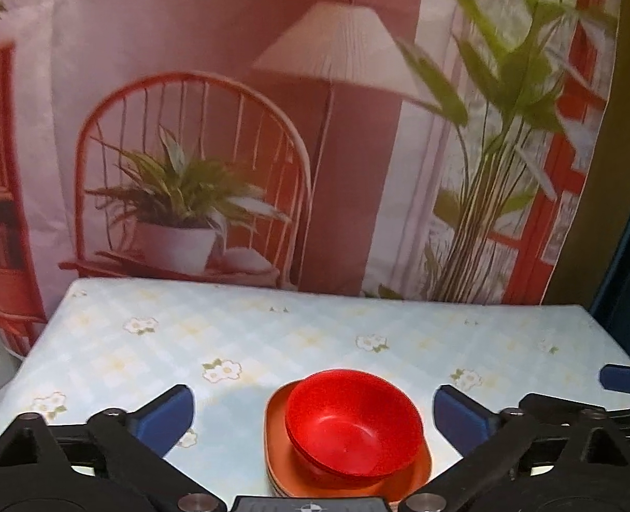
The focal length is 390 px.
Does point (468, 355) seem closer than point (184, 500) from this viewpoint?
No

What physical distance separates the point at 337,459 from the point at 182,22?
58.3cm

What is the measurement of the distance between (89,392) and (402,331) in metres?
0.416

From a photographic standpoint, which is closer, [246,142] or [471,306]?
[246,142]

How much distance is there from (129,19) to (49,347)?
0.477m

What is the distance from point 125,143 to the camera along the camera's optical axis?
54.3 centimetres

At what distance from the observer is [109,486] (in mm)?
55

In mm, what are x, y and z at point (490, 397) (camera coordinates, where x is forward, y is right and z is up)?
(428, 223, -172)

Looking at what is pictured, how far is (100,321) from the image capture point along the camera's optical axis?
456mm

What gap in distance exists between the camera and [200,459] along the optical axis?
308mm

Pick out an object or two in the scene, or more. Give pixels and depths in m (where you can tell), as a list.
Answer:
- orange plate (404, 486)
- table (267, 340): 0.478 m
- red bowl (352, 429): 0.333 m

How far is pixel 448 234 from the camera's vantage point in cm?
64.0

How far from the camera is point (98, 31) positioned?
0.454 metres

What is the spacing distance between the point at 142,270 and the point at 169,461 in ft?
1.374

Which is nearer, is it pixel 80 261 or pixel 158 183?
pixel 158 183

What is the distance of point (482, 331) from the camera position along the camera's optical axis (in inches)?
22.09

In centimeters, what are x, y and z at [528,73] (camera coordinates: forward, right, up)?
(50.6, 34.1, 30.4)

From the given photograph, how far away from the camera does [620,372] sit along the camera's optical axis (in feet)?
0.675
